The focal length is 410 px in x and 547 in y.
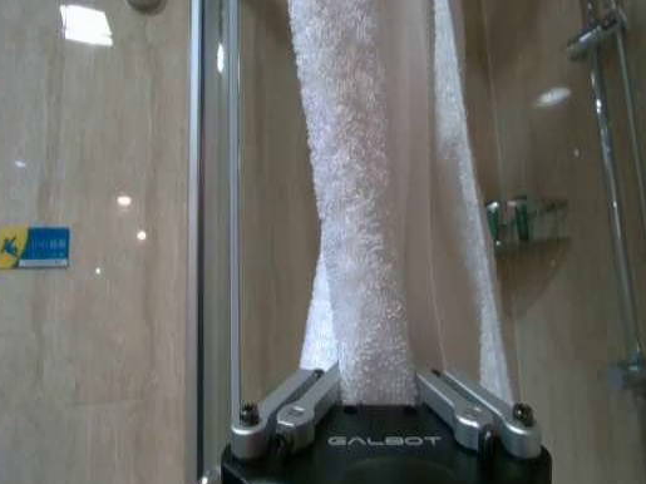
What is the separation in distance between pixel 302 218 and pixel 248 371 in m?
0.282

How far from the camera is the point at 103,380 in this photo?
834mm

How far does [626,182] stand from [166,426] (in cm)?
98.4

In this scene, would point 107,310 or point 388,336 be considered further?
point 107,310

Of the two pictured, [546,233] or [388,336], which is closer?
[388,336]

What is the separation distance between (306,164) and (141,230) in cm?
37.5

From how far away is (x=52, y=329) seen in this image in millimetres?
826

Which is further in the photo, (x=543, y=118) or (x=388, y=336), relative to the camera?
(x=543, y=118)

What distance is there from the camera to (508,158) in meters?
1.110

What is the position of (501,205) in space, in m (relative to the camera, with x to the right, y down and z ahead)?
(0.456, -0.071, 1.012)

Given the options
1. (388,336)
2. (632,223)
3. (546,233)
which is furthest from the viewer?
(546,233)

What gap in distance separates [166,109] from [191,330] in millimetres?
372

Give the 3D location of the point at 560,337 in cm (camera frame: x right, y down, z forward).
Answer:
(56.7, 17.2, 94.2)

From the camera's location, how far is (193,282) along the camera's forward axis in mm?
872

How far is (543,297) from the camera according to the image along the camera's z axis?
988mm

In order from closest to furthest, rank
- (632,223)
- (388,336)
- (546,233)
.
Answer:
(388,336) < (632,223) < (546,233)

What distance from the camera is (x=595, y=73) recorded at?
2.595 feet

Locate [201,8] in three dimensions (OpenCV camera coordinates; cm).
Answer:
(-27.9, -40.6, 95.1)

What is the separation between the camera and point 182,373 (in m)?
0.866

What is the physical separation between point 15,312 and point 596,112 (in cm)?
118.8

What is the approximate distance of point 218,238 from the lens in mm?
882

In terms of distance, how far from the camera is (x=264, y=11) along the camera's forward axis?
3.258ft

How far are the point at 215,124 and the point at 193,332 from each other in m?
0.339
